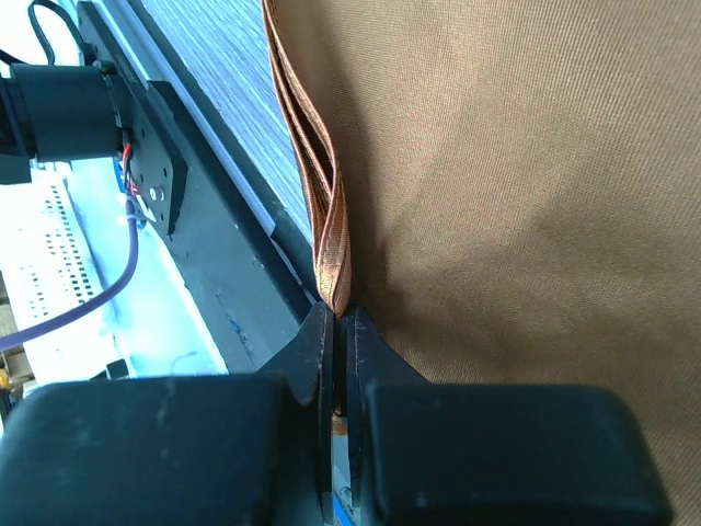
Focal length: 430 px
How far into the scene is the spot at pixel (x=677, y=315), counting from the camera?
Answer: 8.2 cm
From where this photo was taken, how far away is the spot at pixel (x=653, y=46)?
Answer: 7.4 cm
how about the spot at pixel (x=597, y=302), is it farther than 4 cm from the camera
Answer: yes
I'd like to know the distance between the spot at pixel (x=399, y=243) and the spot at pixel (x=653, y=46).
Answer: 7.8 cm
